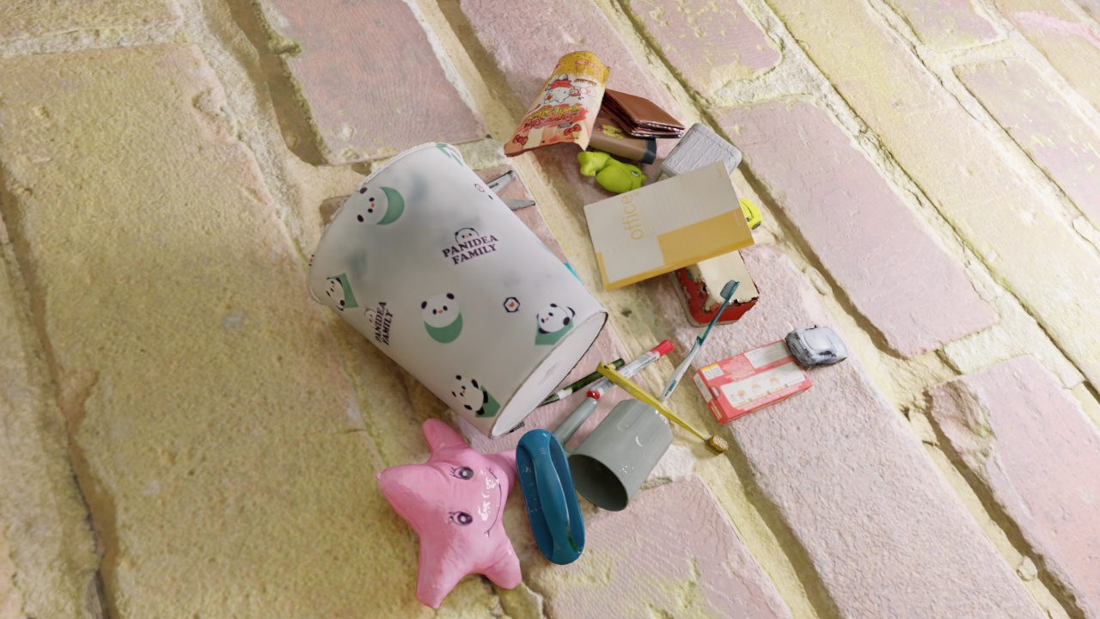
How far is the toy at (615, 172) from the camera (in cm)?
116.4
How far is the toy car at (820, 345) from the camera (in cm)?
108.1
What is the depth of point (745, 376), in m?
1.02
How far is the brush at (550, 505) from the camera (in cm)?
82.7
